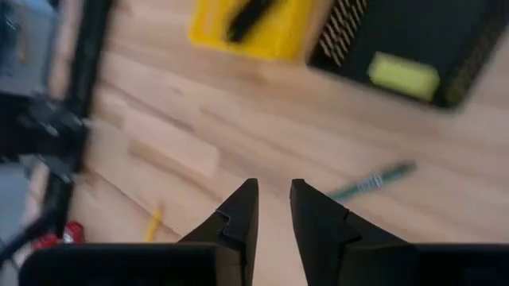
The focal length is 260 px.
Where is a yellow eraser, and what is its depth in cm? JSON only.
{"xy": [398, 74], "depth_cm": 21.8}
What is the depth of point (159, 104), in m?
0.38
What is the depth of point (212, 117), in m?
0.33
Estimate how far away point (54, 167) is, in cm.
48.1
